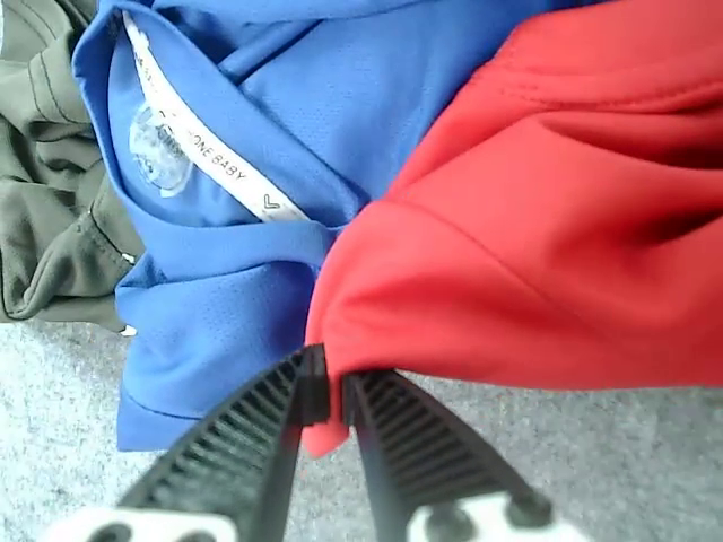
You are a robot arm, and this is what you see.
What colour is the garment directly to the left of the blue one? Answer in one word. Olive
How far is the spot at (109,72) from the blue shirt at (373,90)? 9.9cm
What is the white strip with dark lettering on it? It is a strip of neck tape sewn inside the collar of a blue garment.
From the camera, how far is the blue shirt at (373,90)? 14.3cm
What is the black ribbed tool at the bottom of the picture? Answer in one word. Gripper
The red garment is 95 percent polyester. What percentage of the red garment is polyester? The red garment is 95 percent polyester.
